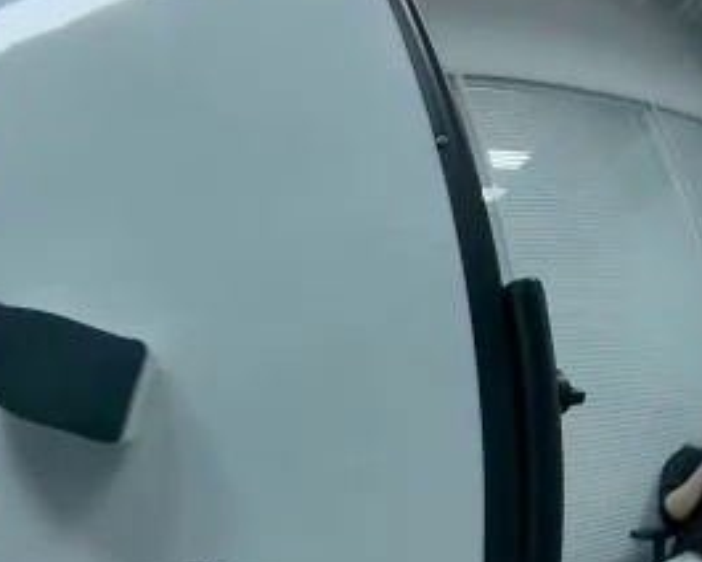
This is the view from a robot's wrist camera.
Q1. How far from the camera would you say pixel [162, 239] is, in centimeters?
A1. 21.0

Q2. What's the distance to pixel [38, 64] from the camera position, in centimeters?
A2. 25.0

Q3. How far is pixel [215, 173] from me, looking through this camera, in centimeters?
A3. 22.6

Q4. Pixel [14, 38] or pixel [247, 274]: which one is farther away from the camera?
A4. pixel [14, 38]

Q5. Judging by depth only, is pixel [512, 412] nearer to the viewer than pixel [168, 486]?
A5. No.

